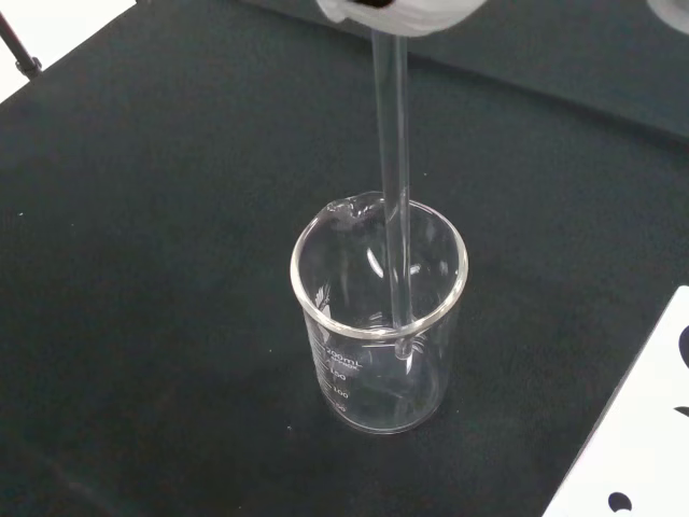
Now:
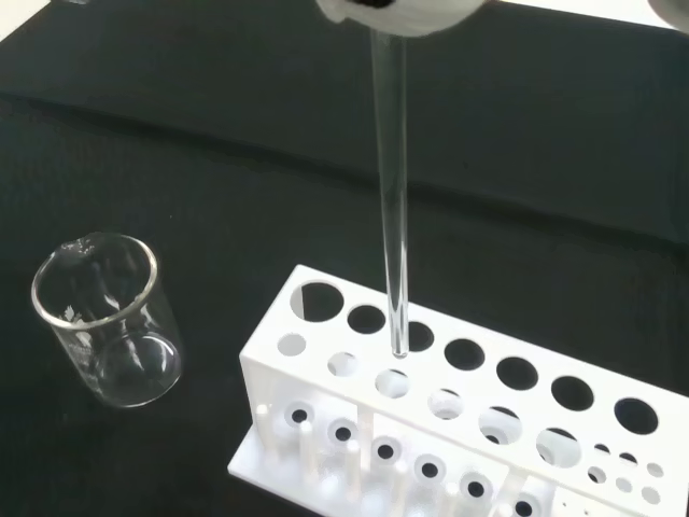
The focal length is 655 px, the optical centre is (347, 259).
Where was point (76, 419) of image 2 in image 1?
[303, 434]
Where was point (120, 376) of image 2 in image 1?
[376, 395]
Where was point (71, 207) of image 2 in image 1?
[305, 147]
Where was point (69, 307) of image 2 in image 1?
[321, 288]
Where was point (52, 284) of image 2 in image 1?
[311, 255]
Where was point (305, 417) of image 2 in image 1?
[626, 506]
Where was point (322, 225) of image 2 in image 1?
[637, 216]
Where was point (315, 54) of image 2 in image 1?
out of view
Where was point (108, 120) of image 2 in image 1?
[352, 44]
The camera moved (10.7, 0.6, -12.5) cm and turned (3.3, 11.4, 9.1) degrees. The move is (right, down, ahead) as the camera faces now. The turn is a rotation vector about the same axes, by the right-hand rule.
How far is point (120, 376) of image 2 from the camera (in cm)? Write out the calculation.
In image 1: (376, 395)
Lens distortion: small
Corrected for the turn = (376, 395) rotated by (-3.3, -11.4, -9.1) degrees = (270, 440)
Disparity in x = 270 - 120 = 150 px
Pixels from centre = 270 - 347 = -77 px
Depth = (focal length * move right - pixels from centre * move ahead) / disparity = (655 * 10.7 - (-77) * (-12.5)) / 150 = (7008.5 - 962.5) / 150 = 6046 / 150 = 40.3 cm
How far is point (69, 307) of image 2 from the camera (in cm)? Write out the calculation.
In image 1: (321, 288)
Lens distortion: small
Corrected for the turn = (321, 288) rotated by (-3.3, -11.4, -9.1) degrees = (196, 342)
Disparity in x = 196 - 69 = 127 px
Pixels from centre = 196 - 347 = -151 px
Depth = (focal length * move right - pixels from centre * move ahead) / disparity = (655 * 10.7 - (-151) * (-12.5)) / 127 = (7008.5 - 1887.5) / 127 = 5121 / 127 = 40.3 cm
